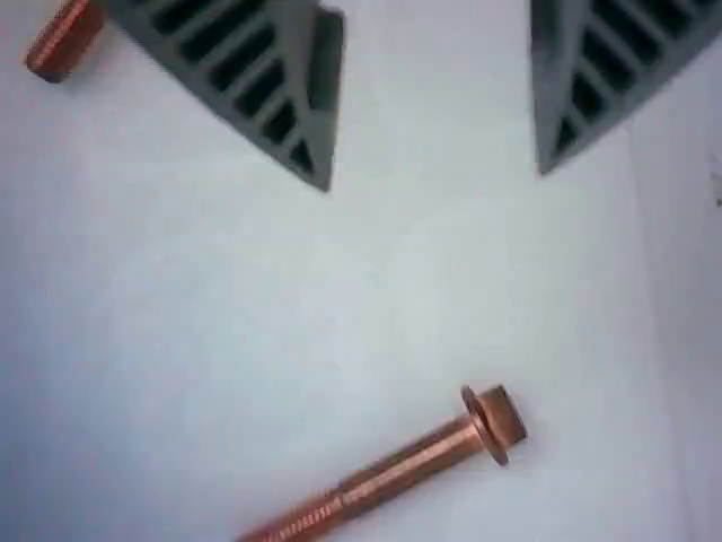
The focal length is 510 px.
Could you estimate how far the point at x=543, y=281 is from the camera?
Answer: 258mm
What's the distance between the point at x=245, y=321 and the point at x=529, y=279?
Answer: 151mm
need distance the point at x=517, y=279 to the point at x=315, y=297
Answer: 105mm
